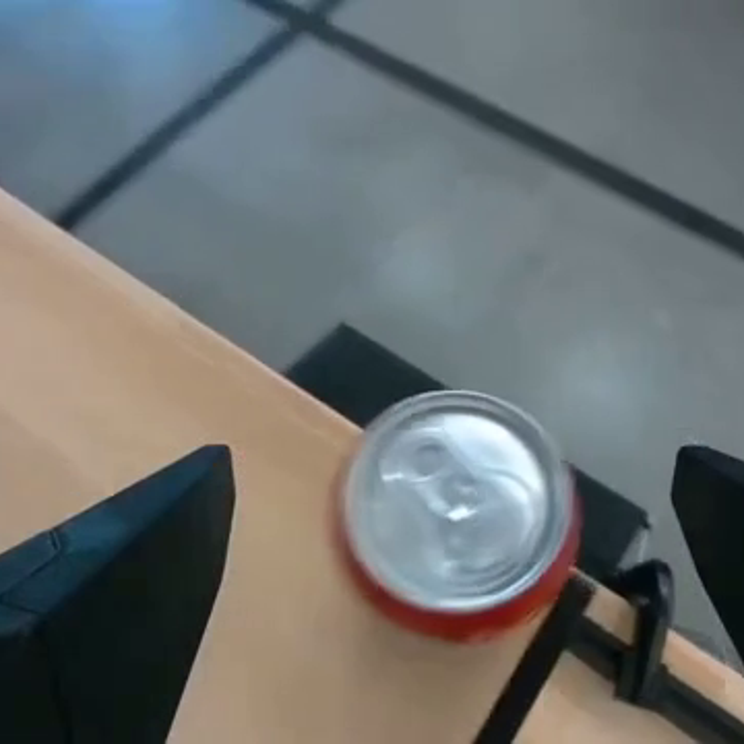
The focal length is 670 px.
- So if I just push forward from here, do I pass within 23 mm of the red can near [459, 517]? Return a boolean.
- False
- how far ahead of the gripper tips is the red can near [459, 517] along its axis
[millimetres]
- 43 mm
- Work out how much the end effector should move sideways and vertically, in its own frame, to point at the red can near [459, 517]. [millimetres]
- Right 2 mm / down 35 mm
